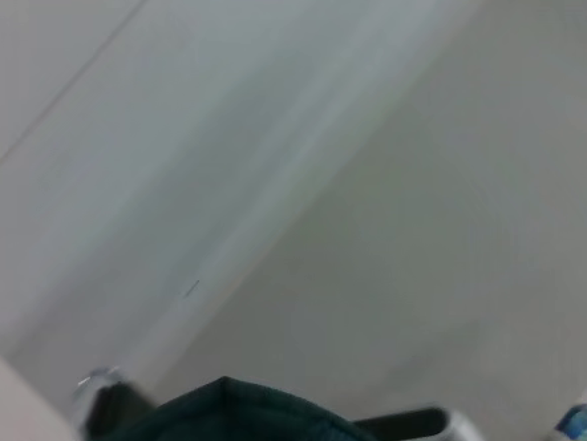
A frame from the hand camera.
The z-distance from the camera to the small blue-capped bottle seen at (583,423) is 169 cm.
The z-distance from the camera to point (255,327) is 167 cm.
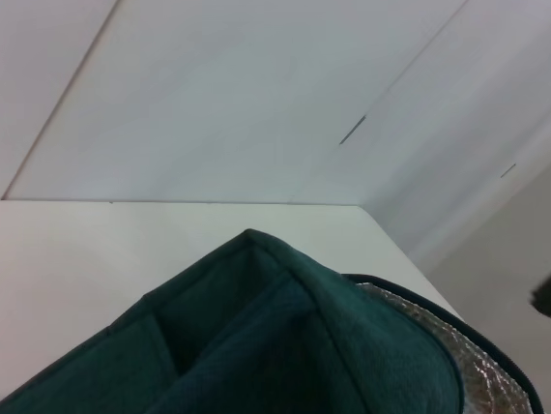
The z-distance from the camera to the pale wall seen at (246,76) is 48 cm.
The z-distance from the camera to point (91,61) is 37 cm.
